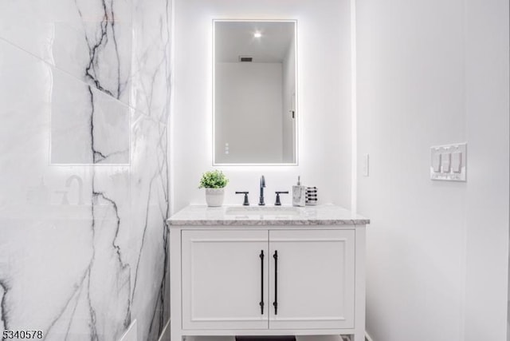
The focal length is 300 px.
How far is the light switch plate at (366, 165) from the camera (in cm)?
183.5
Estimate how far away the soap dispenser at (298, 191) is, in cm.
194.8
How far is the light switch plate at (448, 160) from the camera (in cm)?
102.9
